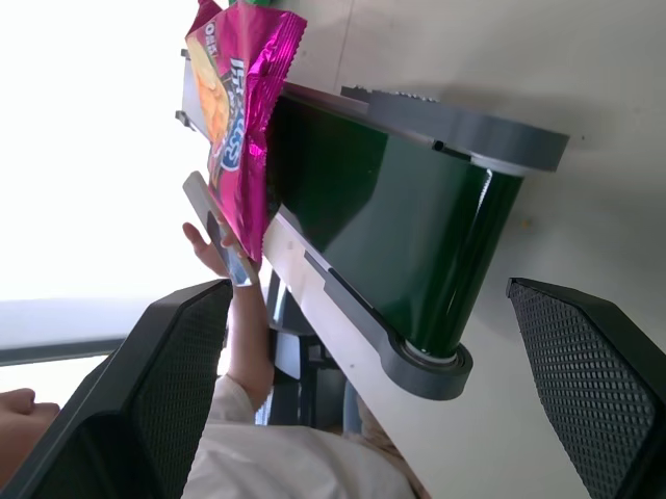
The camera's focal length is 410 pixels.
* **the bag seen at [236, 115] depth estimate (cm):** 17.0
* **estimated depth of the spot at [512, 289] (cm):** 10.2
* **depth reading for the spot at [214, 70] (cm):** 19.9
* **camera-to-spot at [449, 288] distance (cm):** 11.7
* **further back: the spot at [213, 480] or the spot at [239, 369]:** spot at [239, 369]
